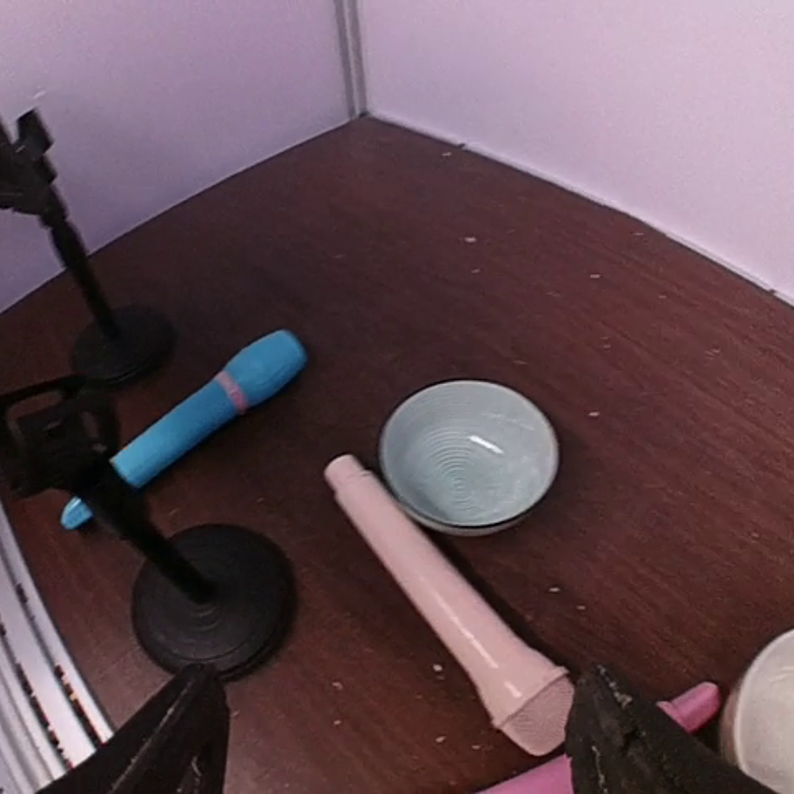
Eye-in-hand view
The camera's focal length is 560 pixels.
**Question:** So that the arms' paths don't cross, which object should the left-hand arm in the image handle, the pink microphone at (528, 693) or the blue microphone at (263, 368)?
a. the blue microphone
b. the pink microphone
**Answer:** a

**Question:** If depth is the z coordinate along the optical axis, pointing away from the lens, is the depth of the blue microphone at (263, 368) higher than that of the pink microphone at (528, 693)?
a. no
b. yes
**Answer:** b

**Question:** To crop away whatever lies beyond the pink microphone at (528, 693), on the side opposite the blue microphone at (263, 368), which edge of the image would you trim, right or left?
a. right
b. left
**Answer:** a

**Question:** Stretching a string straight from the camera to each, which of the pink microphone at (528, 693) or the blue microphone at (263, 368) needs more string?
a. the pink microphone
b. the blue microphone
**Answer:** b

